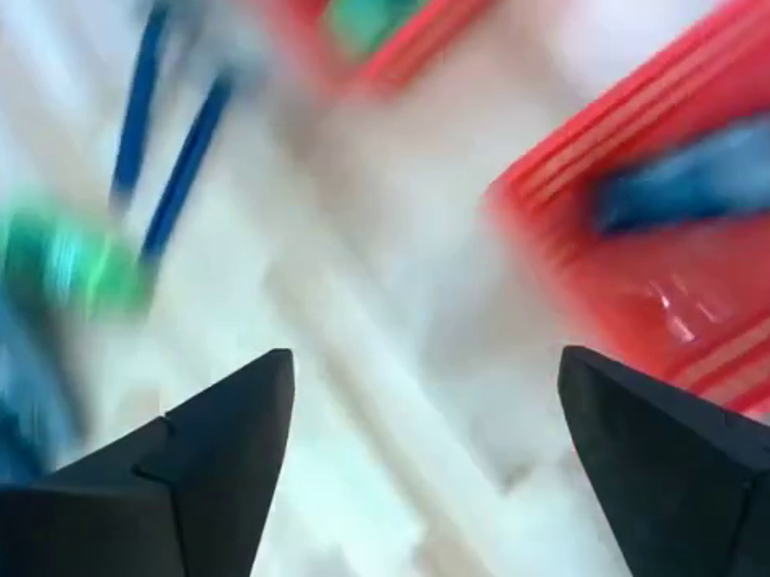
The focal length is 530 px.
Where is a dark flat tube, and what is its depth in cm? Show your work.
Position in the image: (738, 161)
Endpoints: (713, 131), (728, 218)
Span in pixels = sqrt((728 - 713)^2 + (218 - 131)^2) = 88 px
True span: about 3.4 cm
Distance = focal length * true span / span in pixels = 530 * 3.4 / 88 = 20.5 cm
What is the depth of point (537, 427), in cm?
23.8
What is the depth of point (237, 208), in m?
0.28
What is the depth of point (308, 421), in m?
0.27
